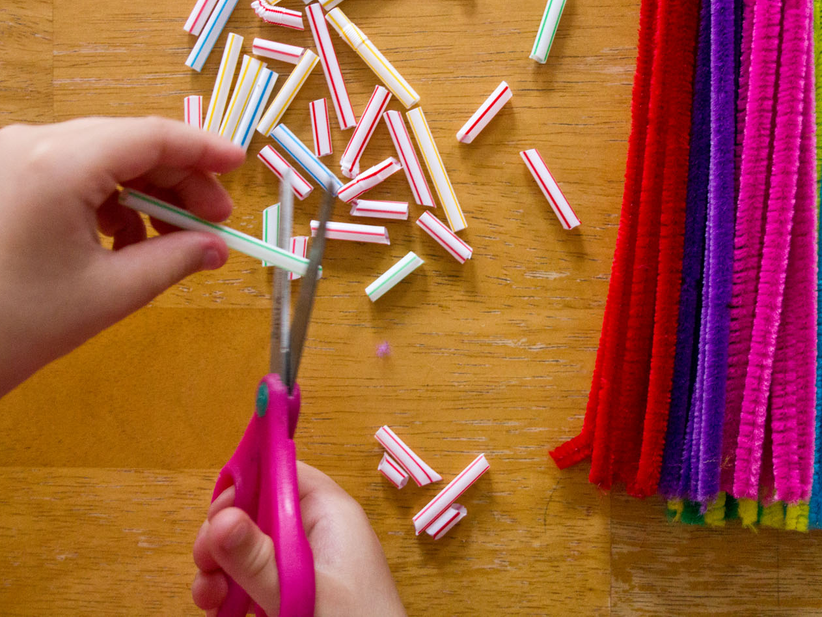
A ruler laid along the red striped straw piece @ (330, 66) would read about 0.044 metres.
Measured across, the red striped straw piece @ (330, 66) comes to 0.006 metres.
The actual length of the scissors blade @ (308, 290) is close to 0.058 metres.
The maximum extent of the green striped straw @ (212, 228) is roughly 0.059 metres.
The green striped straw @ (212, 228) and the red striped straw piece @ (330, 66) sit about 0.090 metres from each other.
